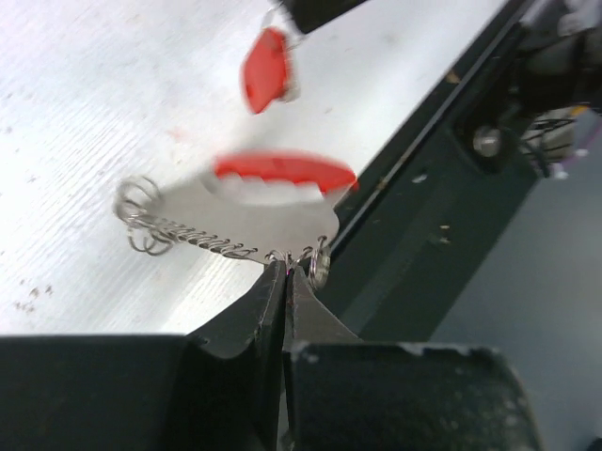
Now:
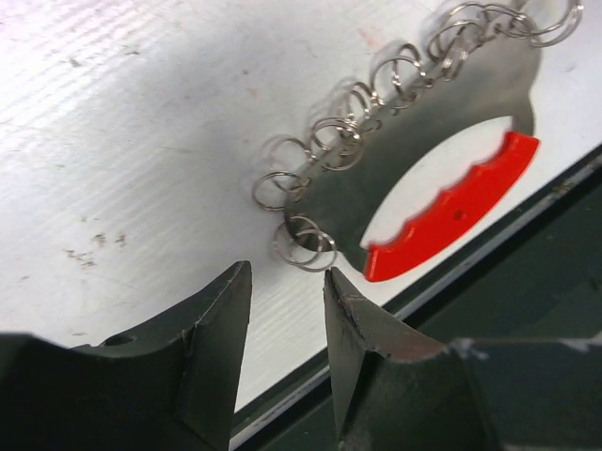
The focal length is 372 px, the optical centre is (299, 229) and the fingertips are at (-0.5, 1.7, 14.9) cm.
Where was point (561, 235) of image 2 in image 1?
[383, 218]
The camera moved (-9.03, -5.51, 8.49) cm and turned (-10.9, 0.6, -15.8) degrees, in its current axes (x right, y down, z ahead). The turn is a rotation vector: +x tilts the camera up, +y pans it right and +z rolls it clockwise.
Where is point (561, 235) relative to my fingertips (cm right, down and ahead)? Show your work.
Same point in image 1: (383, 218)
Lens distortion: small
Without the rotation = (383, 218) rotated by (10.9, -0.6, 15.8) degrees = (390, 170)
Disparity in x = 390 − 561 = -171 px
Pixels from centre = 390 − 299 = 91 px
Depth = (focal length × move right − pixels from centre × move ahead) ÷ disparity = (372 × (-9.03) − 91 × 8.49) ÷ (-171) = (-3359.16 − 772.59) ÷ (-171) = -4131.75 ÷ (-171) = 24.2 cm
Right of the camera ≈ 17.3 cm
Down from the camera ≈ 0.4 cm
From the fingertips = (right, down, depth) − fingertips = (17.3, 0.4, 24.2) − (-0.5, 1.7, 14.9) = (17.8, -1.3, 9.3) cm
Would closing now pinch that exact spot? no
